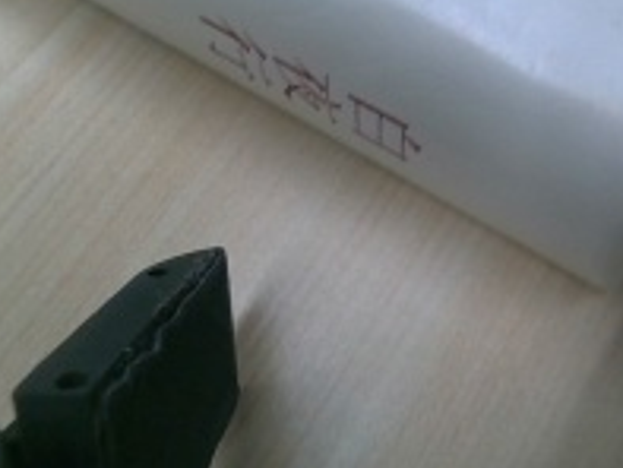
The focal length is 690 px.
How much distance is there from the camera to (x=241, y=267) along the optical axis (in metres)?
0.112

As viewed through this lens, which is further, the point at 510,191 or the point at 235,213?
the point at 235,213

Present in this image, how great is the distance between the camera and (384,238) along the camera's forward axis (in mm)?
110

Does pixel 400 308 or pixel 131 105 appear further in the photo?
pixel 131 105

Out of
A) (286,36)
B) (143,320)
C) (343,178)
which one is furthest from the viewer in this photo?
(343,178)

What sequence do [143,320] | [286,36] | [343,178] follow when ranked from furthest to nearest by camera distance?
1. [343,178]
2. [286,36]
3. [143,320]

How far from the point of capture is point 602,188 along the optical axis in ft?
0.254

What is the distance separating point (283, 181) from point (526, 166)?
46mm

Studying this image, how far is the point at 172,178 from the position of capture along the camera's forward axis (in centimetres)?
12.0

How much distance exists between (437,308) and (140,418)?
5.1 cm

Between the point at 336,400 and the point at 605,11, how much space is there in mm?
64

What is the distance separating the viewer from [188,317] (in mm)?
79

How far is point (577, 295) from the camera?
4.00 inches

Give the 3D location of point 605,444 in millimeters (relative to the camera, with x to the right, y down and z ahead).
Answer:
(42, 30, 93)

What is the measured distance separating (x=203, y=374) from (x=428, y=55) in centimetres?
4.6

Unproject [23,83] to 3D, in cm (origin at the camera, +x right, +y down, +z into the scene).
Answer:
(-5.1, -2.7, 13.2)

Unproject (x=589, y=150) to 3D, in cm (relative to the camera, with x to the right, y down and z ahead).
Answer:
(3.2, -1.0, 7.5)

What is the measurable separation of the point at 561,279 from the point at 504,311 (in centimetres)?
1.1

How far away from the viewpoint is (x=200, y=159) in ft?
0.397

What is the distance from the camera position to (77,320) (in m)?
0.113

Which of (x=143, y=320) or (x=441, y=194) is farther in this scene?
(x=441, y=194)

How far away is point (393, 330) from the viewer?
104 mm

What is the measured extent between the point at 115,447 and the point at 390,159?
5.9 centimetres
